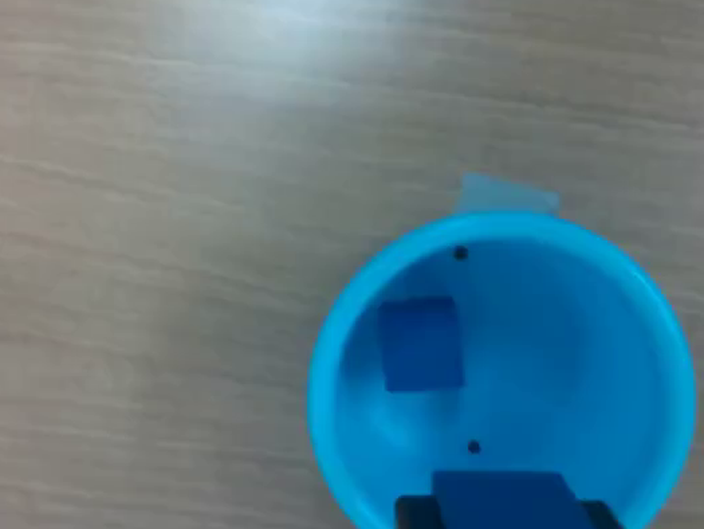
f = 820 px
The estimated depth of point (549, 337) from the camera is 28 centimetres.
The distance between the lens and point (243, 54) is 28 centimetres.
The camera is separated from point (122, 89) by 28 centimetres.
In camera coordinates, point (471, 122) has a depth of 28 centimetres.
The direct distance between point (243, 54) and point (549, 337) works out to 14 centimetres.
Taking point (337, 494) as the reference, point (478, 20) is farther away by 6 centimetres.
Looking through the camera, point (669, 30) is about 28 centimetres away.
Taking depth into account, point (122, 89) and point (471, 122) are 12 centimetres apart.
